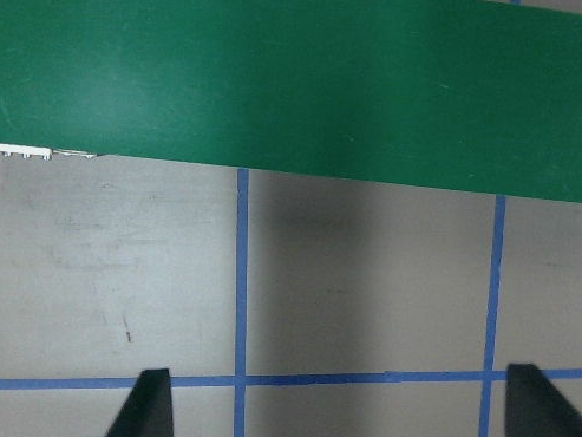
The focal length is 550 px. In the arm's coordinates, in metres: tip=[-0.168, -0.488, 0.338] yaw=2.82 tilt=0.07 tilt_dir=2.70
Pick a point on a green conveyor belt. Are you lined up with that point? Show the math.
Green conveyor belt: at (92, 50)
Where the gripper would land: (279, 203)
Error right in the image: about -0.141 m
Error up in the image: about 0.128 m
Image right, in the arm's axes = (cos(yaw), sin(yaw)) = (cos(2.82), sin(2.82)) = (-0.949, 0.316)
Image up, in the arm's axes = (-sin(yaw), cos(yaw)) = (-0.316, -0.949)
Move = error right * image right + error up * image up = -0.141 * (-0.949, 0.316) + 0.128 * (-0.316, -0.949) = (0.093, -0.166) m
New position = tip + move = (-0.168, -0.488) + (0.093, -0.166) = (-0.075, -0.654) m
Distance to move = sqrt(0.093^2 + (-0.166)^2) = 0.190 m
Lined up (within 0.02 m)? 0.190 >= 0.02, so no
